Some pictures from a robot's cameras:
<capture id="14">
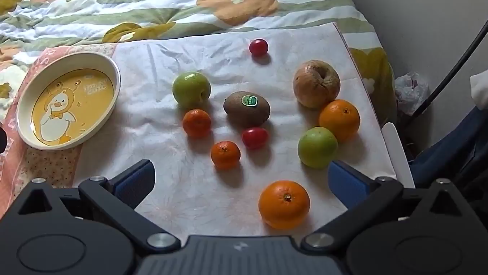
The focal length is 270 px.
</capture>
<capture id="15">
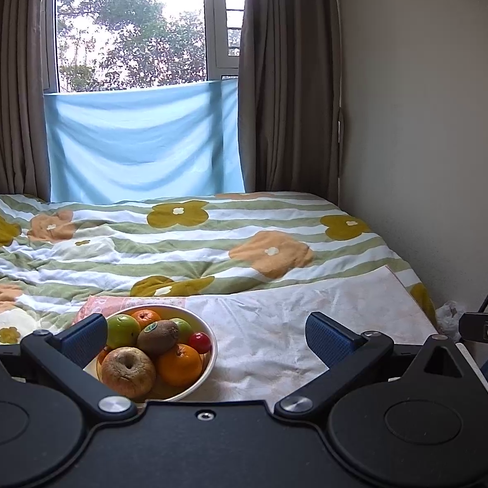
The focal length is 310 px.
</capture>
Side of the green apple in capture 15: left.
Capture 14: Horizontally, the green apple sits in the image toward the right.
